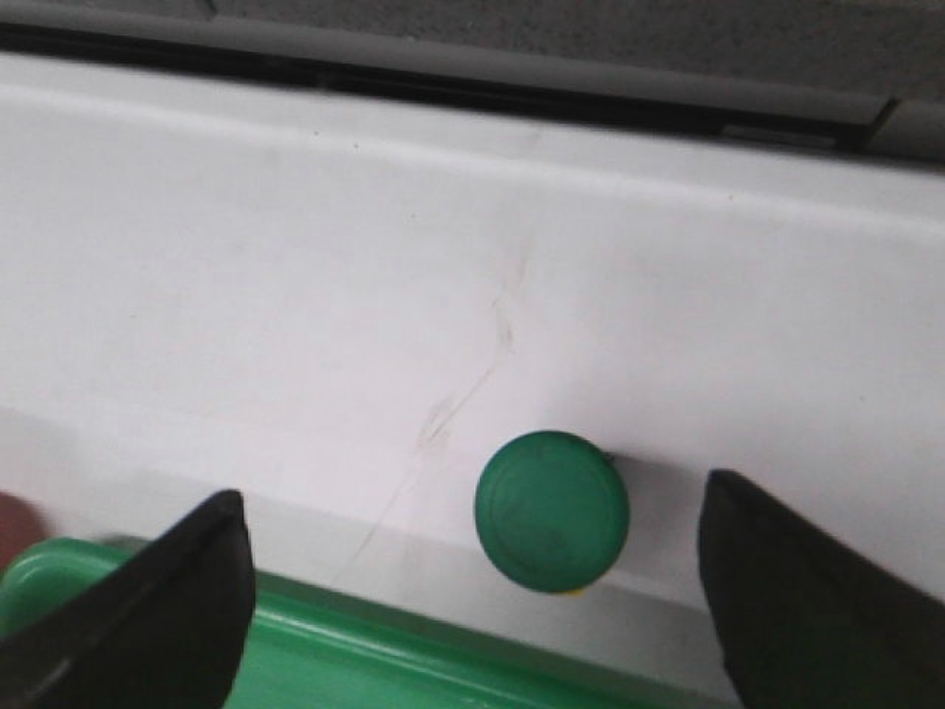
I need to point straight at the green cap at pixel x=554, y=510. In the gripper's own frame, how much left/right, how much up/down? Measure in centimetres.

1.8 centimetres right, then 3.2 centimetres down

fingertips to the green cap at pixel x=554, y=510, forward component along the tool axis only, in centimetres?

5.5 centimetres

